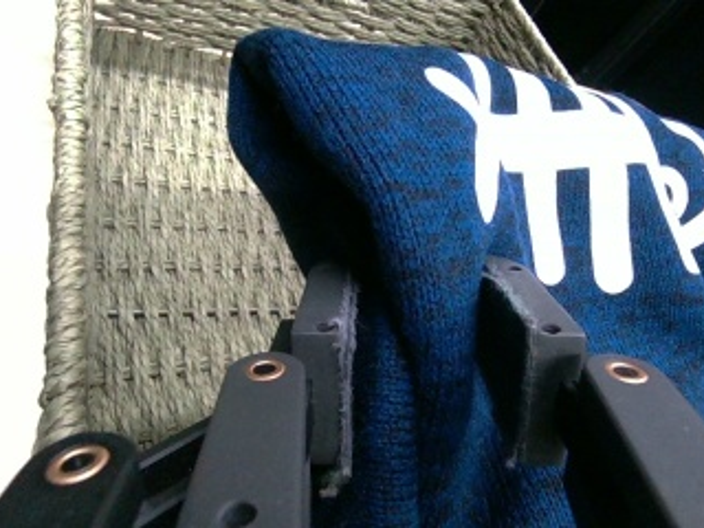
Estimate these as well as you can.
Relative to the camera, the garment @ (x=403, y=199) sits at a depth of 8 cm.
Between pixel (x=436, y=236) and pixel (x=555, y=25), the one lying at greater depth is pixel (x=555, y=25).
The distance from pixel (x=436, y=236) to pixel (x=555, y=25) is 182 cm.
